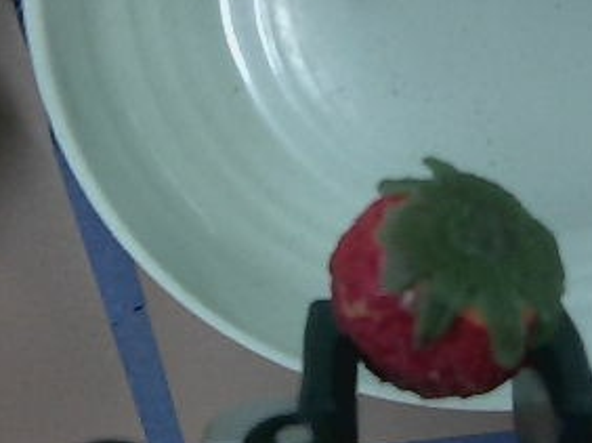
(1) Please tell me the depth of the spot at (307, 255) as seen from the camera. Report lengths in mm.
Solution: about 218 millimetres
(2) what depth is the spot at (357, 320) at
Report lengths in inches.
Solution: about 5.3 inches
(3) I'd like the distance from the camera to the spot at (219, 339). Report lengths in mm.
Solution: about 255 millimetres
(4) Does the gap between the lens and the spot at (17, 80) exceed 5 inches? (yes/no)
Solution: yes
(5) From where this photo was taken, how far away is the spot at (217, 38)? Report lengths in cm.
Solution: about 19.0 centimetres
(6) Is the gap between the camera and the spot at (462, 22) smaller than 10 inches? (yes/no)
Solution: yes
